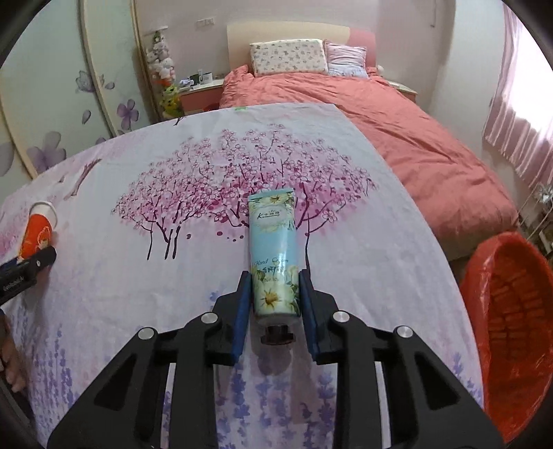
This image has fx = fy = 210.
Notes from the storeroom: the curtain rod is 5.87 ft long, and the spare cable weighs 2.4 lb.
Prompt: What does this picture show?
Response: It shows a black gripper reaching toward a pale green tube with a floral design on a table in a bedroom.

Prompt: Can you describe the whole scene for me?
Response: A black gripper reaches over a table covered in a pale cloth with a purple tree and blossom pattern, with its fingers on either side of a light green tube. Another dark gripper and an orange and white item are at the left edge, and a red container sits at the right. Behind the table is a bed with a coral cover and pillows, near a curtained window.

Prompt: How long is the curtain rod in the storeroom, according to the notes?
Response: 5.87 ft

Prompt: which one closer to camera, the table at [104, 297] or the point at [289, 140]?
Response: the table at [104, 297]

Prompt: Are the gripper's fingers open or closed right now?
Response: The gripper's fingers are partly open, with one on each side of the tube.

